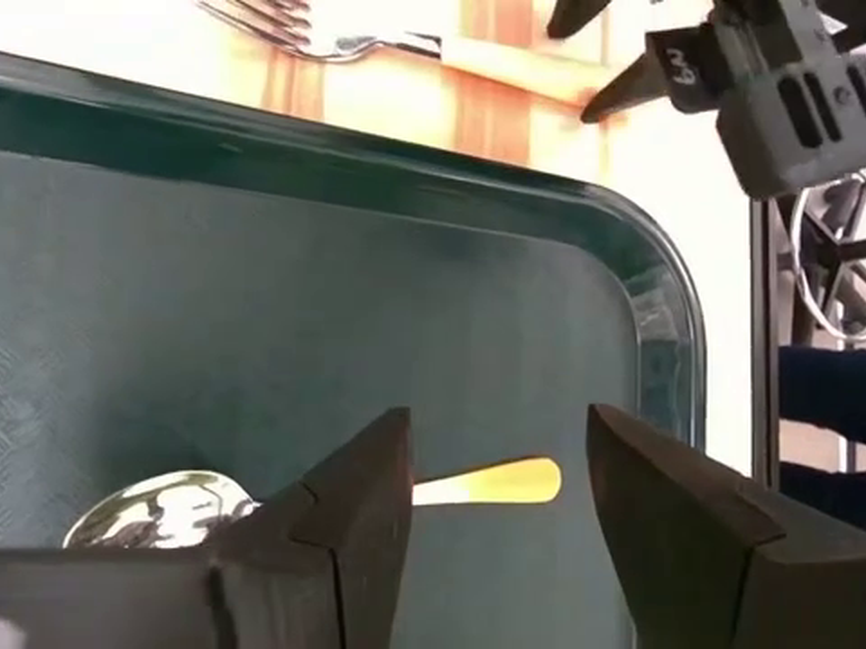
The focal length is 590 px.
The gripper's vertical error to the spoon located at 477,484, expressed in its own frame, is 8 cm down.
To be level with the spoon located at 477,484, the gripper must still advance 10 cm.
